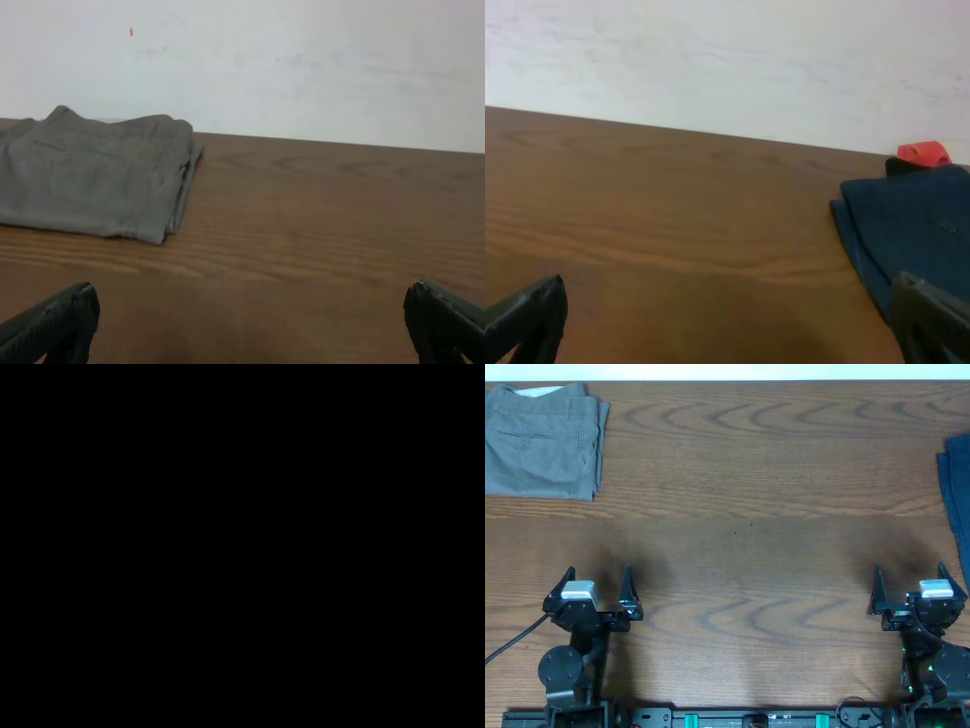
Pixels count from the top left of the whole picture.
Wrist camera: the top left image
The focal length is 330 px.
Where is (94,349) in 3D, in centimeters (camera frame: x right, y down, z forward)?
(-11.3, 12.7, 25.1)

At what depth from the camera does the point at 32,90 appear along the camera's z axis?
1.903 ft

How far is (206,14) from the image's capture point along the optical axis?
51.2 centimetres

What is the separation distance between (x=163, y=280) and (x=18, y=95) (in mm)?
487

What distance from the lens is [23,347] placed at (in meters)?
0.067

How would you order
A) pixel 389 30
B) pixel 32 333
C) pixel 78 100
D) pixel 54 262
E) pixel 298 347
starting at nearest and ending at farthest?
pixel 32 333 < pixel 298 347 < pixel 54 262 < pixel 389 30 < pixel 78 100

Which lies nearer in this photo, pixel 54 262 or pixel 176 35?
pixel 54 262

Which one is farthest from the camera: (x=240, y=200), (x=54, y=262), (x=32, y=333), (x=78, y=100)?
(x=78, y=100)

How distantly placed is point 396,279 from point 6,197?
0.436 meters

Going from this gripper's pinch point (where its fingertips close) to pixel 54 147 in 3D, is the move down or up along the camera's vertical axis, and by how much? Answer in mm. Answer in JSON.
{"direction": "up", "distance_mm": 81}

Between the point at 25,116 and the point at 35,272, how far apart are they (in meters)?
0.412

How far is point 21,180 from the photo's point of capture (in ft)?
1.348

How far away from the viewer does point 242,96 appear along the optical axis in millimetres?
575

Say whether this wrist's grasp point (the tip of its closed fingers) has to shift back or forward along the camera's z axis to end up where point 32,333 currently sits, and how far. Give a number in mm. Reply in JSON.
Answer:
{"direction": "back", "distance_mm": 26}

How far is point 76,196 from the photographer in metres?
0.386

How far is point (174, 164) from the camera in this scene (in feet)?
1.427

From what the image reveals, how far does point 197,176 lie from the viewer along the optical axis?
1.571 feet

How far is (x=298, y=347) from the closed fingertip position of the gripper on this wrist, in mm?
198

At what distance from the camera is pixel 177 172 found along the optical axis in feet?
1.382

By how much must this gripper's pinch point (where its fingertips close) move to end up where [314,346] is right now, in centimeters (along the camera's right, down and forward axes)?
(5.7, 9.9, 16.8)

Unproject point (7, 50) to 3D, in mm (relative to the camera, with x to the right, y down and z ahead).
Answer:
(-387, -216, 547)

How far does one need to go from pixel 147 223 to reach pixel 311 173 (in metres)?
0.268

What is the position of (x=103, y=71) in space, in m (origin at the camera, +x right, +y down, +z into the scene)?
(-0.235, -0.187, 0.560)

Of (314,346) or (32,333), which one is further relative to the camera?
(314,346)

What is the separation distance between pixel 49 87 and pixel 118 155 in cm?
24.3

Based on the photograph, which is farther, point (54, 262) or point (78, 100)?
point (78, 100)

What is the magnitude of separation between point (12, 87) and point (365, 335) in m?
0.659
